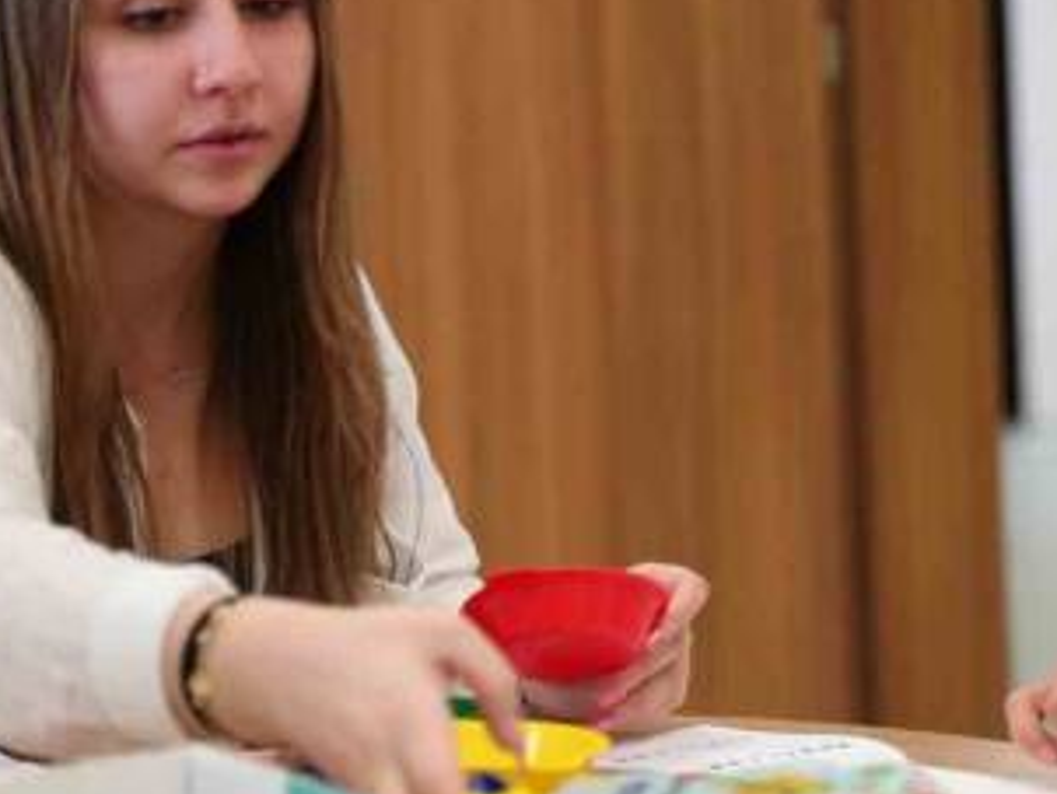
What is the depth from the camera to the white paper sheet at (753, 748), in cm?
173.8
